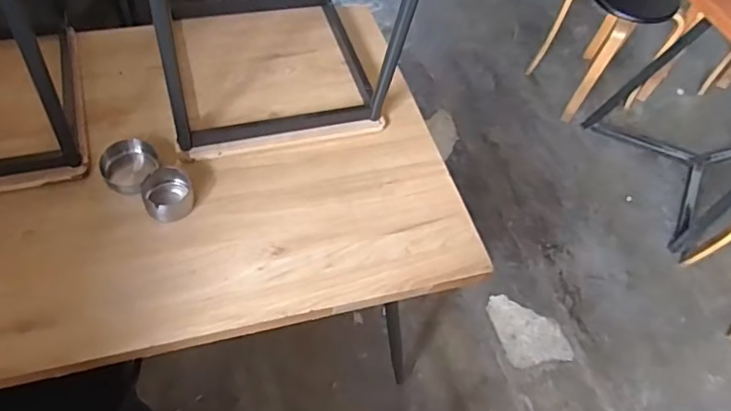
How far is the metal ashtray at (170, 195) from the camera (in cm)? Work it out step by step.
Opposite edges: (167, 166), (167, 223)
Physical span ≈ 9.5 cm
Span in the image = 223 - 166 = 57 px
Focal length ≈ 520 px
Distance from the camera = focal length * physical span / span in the image = 520 * 9.5 / 57 = 86.7 cm
